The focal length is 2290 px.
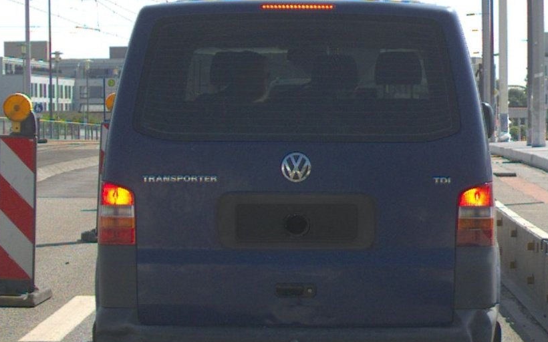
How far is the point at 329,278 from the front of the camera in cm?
995

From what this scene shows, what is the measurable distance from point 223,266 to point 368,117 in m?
0.90

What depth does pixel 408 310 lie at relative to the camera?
32.7ft

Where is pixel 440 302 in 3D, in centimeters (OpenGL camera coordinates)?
(73, -57, -999)

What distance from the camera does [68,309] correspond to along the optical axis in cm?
1607

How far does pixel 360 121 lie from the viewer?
1000 centimetres

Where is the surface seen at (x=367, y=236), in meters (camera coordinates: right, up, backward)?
(0.41, -0.29, -10.06)

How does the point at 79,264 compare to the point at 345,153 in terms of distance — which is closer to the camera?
the point at 345,153

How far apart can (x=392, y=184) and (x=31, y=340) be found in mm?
4788

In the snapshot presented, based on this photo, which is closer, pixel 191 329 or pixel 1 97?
pixel 191 329

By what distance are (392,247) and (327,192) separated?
0.37m

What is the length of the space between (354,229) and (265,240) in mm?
401

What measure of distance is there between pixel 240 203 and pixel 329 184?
412 mm

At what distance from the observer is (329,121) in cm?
1000

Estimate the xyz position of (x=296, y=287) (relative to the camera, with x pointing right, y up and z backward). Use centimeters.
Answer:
(10, -50, -999)

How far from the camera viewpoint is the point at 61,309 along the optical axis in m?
16.2

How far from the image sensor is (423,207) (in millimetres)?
9990

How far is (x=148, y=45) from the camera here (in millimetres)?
10169

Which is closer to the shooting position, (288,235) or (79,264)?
(288,235)

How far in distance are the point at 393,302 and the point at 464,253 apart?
38cm

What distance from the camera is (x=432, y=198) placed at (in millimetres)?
9986

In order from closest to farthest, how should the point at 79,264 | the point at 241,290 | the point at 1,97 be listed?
the point at 241,290, the point at 1,97, the point at 79,264

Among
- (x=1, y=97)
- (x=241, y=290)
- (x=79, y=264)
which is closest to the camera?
(x=241, y=290)
